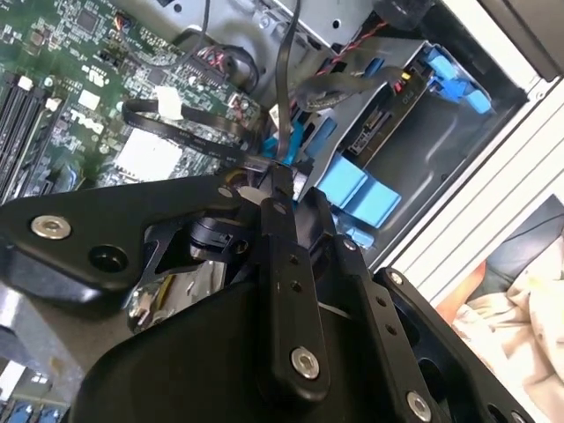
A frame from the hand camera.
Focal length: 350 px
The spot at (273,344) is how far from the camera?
6.5cm
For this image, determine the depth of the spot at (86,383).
5.2cm
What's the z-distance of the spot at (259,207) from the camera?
11.6cm
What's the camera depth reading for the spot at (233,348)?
6.8cm
